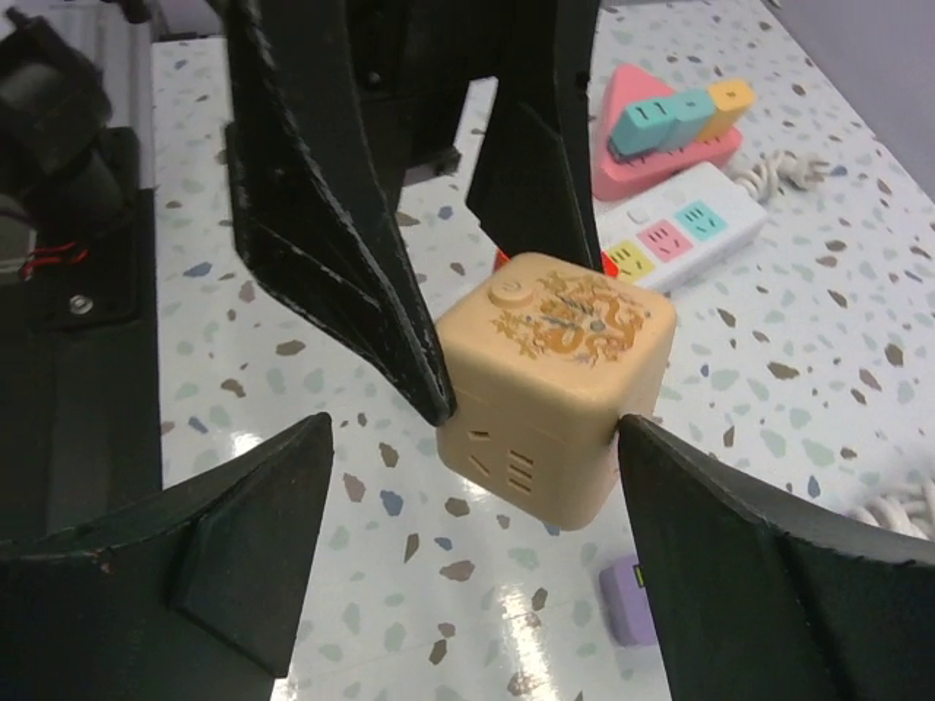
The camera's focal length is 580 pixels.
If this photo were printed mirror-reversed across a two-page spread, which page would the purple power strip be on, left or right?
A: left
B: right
A
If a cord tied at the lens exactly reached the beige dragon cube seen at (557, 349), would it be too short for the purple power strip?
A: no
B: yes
B
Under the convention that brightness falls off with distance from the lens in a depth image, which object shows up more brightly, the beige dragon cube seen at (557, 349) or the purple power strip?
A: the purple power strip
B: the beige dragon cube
B
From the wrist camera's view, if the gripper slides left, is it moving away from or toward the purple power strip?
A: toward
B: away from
B
